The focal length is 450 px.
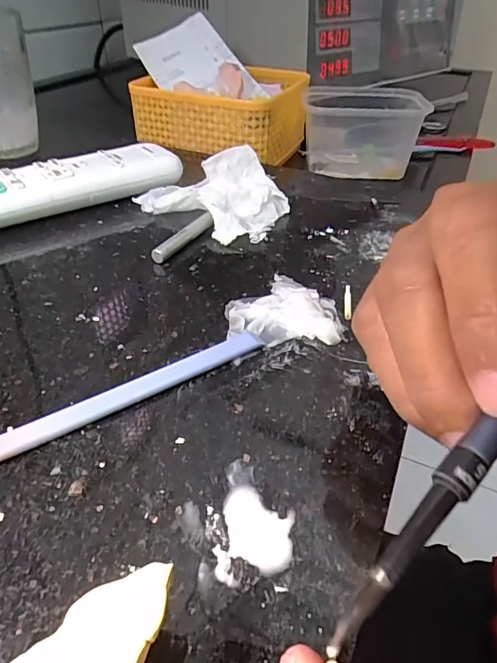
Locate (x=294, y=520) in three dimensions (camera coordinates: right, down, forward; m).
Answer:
(0.014, 0.056, 0.133)

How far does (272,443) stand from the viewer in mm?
154

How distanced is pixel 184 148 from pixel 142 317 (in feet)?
0.80

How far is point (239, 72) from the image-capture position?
42.1cm

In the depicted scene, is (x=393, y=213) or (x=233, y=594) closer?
(x=233, y=594)

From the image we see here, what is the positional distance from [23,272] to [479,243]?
0.21 metres

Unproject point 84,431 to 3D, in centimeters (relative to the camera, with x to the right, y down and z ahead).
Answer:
(-5.7, 3.5, 15.6)

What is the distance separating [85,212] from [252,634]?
255mm

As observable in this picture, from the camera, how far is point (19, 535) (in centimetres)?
12.8

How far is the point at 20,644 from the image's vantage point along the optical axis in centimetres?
10.7

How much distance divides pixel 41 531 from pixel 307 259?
18.1 centimetres

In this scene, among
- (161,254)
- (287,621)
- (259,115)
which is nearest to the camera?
(287,621)

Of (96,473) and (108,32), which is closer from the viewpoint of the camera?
(96,473)

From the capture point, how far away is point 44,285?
22.5 cm

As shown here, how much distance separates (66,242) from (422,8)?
0.59 m

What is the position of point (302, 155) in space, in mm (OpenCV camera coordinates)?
(54, -175, 447)

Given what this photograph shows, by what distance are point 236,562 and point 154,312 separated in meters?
0.12

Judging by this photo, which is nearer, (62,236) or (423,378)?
(423,378)

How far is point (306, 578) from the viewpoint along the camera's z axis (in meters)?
0.12

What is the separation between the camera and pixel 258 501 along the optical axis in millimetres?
138

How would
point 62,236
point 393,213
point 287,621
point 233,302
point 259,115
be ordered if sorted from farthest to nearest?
1. point 259,115
2. point 393,213
3. point 62,236
4. point 233,302
5. point 287,621

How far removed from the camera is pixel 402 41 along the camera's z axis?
22.50 inches

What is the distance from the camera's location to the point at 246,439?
0.15 m
